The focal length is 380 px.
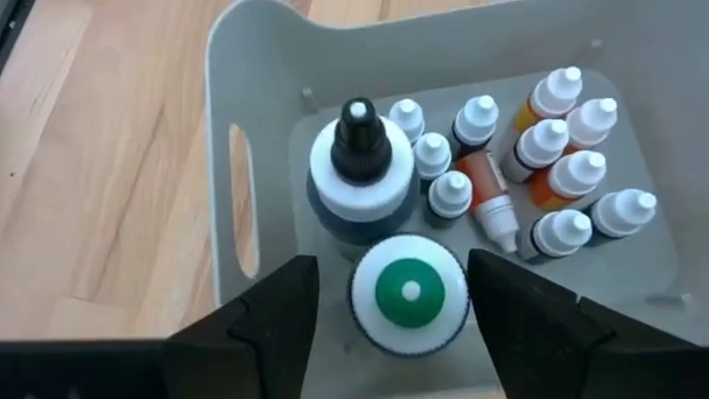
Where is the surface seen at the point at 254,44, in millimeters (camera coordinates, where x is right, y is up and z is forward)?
(-40, 62, 151)

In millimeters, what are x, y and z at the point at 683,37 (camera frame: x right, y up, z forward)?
(132, 65, 148)

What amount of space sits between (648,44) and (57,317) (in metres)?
0.308

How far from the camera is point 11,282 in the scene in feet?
0.648

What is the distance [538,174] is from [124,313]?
0.209m

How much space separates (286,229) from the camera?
177 millimetres

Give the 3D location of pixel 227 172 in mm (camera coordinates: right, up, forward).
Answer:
(-42, 9, 125)

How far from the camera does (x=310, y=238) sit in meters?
0.187

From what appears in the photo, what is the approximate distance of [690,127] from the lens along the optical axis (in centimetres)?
15.5

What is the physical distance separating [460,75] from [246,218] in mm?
131

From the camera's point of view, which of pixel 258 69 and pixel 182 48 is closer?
pixel 258 69

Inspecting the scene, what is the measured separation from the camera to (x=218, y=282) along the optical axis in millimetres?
108

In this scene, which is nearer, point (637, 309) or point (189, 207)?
point (637, 309)

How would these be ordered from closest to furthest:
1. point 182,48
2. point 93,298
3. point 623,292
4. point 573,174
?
1. point 573,174
2. point 623,292
3. point 93,298
4. point 182,48

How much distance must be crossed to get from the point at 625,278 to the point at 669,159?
0.058 m

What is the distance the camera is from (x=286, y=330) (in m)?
0.071

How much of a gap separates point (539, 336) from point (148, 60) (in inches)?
9.59

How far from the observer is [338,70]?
18.2cm

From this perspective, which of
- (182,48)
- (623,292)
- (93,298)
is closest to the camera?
(623,292)

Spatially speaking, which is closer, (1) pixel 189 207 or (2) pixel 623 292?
(2) pixel 623 292

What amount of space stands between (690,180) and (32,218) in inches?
12.75

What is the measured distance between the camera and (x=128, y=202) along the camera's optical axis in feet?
0.662

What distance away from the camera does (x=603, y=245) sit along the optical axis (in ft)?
0.563
